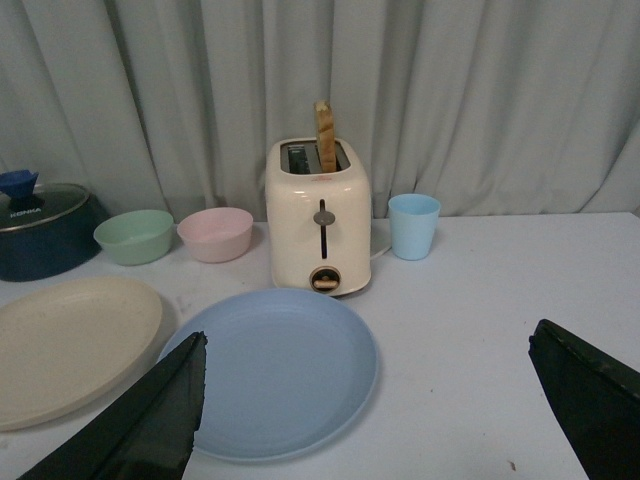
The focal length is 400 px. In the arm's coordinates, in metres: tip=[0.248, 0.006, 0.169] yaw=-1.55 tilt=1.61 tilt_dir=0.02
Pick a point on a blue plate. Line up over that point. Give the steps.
Blue plate: pixel (275, 369)
Going straight down, the gripper lands: below the image
Error right in the image ≈ -0.064 m
Error up in the image ≈ 0.236 m
Image right, in the arm's axes = (cos(yaw), sin(yaw)) = (cos(-1.55), sin(-1.55)) = (0.021, -1.000)
Image up, in the arm's axes = (-sin(yaw), cos(yaw)) = (1.000, 0.021)
Move = error right × image right + error up × image up = -0.064 × (0.021, -1.000) + 0.236 × (1.000, 0.021) = (0.235, 0.069) m
Target = tip + move = (0.248, 0.006) + (0.235, 0.069) = (0.483, 0.075) m
Distance to move = √(0.235² + 0.069²) = 0.245 m
Lined up before moving (within 0.02 m)? 0.245 ≥ 0.02, so no
